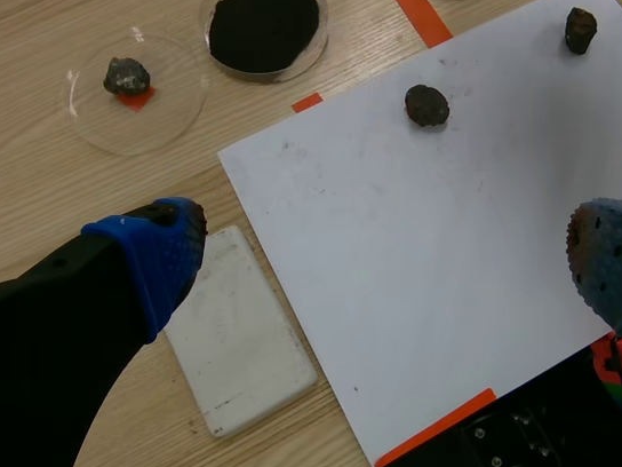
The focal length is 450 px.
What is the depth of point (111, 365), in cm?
8.1
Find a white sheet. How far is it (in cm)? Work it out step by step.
Pixel: (437, 238)
Edges: (423, 52), (572, 353)
Size in the image = √((572 - 423)² + (353 - 52)²) = 336 px
True size ≈ 21.1 cm
Depth = focal length · true size / size in the image = 450 · 21.1 / 336 = 28.3 cm
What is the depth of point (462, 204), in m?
0.275
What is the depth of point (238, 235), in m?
0.256
